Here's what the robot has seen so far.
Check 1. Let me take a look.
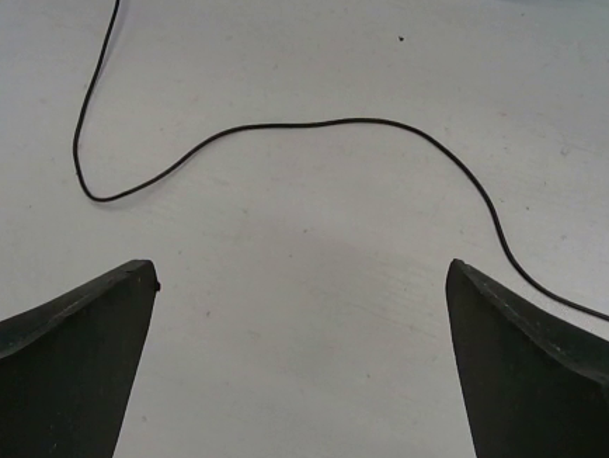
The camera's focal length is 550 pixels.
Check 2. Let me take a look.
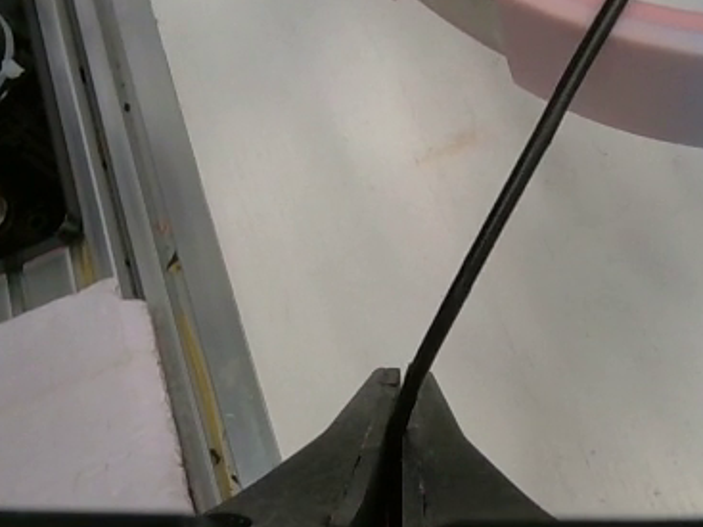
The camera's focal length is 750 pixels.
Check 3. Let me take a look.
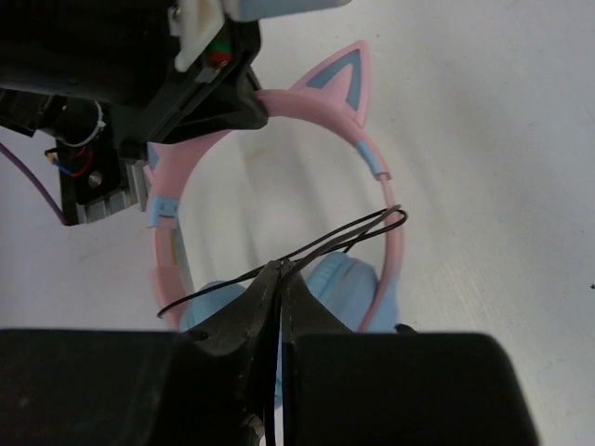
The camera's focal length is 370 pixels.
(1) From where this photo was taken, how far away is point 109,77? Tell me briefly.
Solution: Point 109,77 has a depth from the camera of 14.6 centimetres.
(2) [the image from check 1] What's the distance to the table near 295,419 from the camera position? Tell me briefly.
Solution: The table near 295,419 sits 29.0 centimetres from the camera.
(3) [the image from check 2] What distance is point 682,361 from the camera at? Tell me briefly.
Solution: The z-distance from the camera to point 682,361 is 24.9 centimetres.
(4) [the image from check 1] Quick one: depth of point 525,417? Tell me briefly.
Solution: Point 525,417 appears at a camera distance of 9.4 centimetres.
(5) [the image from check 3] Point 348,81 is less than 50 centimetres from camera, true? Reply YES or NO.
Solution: YES
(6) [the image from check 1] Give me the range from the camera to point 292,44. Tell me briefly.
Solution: The z-distance from the camera to point 292,44 is 35.1 centimetres.
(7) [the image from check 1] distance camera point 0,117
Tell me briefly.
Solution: Measured from the camera, point 0,117 is 38.0 centimetres away.
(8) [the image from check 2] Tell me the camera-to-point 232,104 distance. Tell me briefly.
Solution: Seen from the camera, point 232,104 lies at a depth of 34.0 centimetres.
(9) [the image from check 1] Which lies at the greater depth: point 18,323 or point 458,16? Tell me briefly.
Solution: As for point 18,323 and point 458,16, the farther away is point 458,16.
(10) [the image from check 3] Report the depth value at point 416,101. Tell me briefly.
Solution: Relative to the camera, point 416,101 sits at a depth of 34.3 centimetres.
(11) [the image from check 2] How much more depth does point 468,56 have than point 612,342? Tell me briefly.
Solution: The front-to-back separation from point 612,342 back to point 468,56 is 5.9 centimetres.
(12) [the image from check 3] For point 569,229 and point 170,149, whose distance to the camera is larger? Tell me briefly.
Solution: Comparing how far point 569,229 and point 170,149 are from the camera, the farther is point 569,229.
